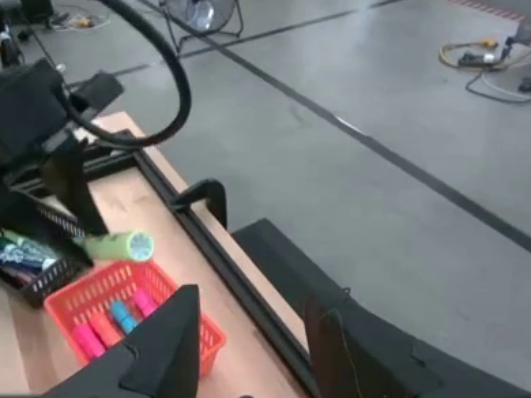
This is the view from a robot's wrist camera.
After a pan to centre the orange marker near column 101, row 323 that goes twice as far as needed, on which side of centre does the orange marker near column 101, row 323 end up, left or right? right
Were the photo reflected across its horizontal midline, where would the orange basket near column 109, row 284 end up, right or left? left
